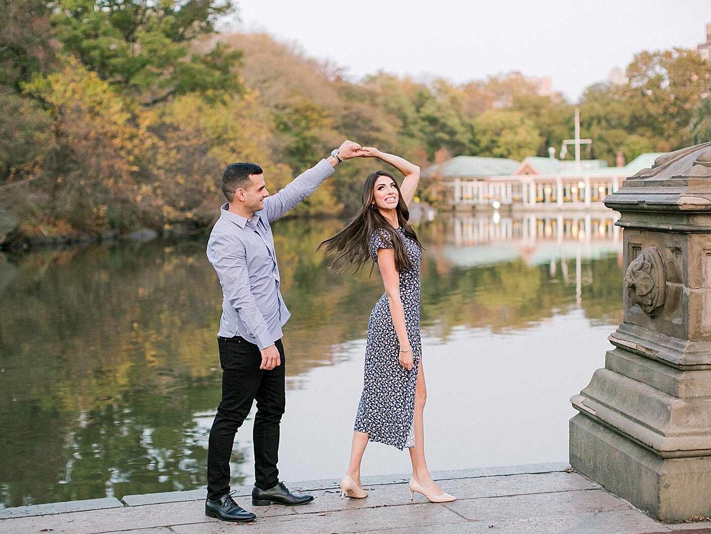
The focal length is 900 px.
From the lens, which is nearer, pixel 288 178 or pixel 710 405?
pixel 710 405

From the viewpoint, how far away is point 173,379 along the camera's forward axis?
366 inches

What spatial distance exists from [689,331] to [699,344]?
0.08 meters

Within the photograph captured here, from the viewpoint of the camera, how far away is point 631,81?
7449 cm

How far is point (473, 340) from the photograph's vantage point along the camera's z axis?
37.3ft

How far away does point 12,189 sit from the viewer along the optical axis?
30.3 metres

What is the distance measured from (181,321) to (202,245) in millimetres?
18980

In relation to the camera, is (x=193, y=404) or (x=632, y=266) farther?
(x=193, y=404)

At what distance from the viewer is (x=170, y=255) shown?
26.6 m

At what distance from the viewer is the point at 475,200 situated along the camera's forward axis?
6819 centimetres

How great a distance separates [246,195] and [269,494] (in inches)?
57.2

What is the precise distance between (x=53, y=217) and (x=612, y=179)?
4131 cm

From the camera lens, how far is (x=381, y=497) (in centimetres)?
440

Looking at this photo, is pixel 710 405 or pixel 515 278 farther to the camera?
pixel 515 278

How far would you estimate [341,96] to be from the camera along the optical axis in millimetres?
65016

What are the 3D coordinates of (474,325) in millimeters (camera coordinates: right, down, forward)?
(1685, 825, 12741)

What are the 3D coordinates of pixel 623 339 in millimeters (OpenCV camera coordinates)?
(1328, 360, 4445)

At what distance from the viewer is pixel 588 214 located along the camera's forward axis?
57.8 meters

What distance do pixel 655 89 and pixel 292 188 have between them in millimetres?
73614

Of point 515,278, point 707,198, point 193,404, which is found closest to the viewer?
point 707,198

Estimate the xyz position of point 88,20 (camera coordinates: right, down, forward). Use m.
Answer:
(-10.06, -9.26, 33.73)

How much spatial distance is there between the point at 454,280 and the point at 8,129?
1745 centimetres

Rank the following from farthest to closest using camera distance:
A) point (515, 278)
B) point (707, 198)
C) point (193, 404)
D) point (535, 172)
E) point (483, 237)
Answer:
point (535, 172), point (483, 237), point (515, 278), point (193, 404), point (707, 198)
